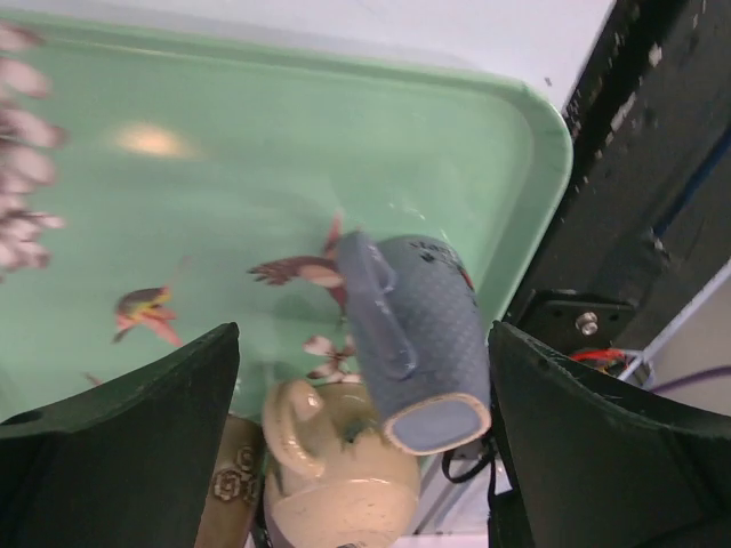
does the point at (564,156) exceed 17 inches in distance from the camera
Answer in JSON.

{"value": false}

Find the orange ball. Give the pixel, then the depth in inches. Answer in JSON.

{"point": null, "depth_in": null}

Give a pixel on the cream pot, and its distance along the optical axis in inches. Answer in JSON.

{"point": [344, 485], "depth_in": 10}

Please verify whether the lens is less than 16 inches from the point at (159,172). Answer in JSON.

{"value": true}

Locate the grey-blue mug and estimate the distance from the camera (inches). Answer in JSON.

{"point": [417, 344], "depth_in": 7}

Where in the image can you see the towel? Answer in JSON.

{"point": null}

